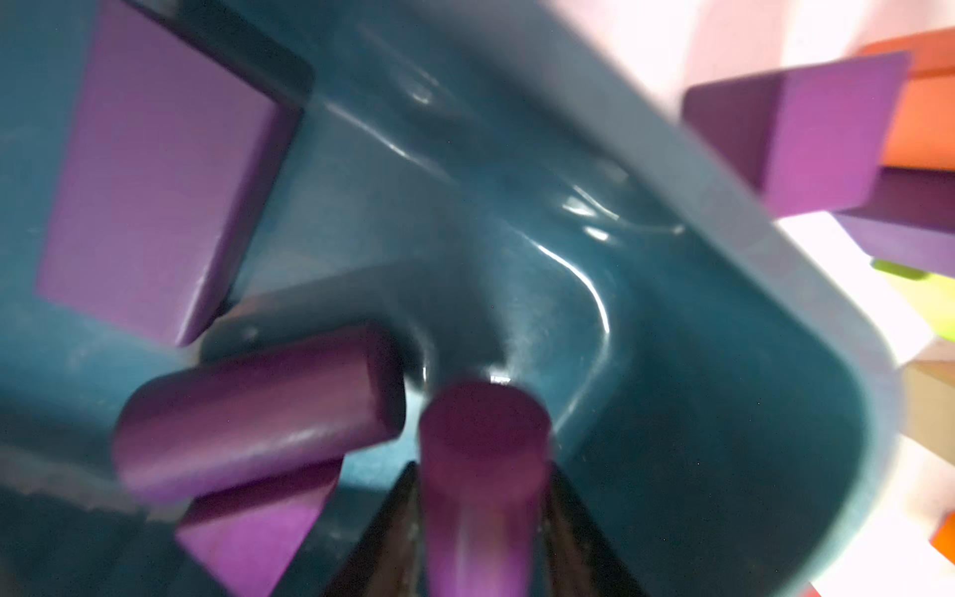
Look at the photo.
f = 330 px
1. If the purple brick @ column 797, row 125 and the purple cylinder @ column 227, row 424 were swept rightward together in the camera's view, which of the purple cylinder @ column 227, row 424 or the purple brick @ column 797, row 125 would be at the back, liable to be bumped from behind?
The purple cylinder.
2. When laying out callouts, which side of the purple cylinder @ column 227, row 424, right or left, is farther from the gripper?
Left.
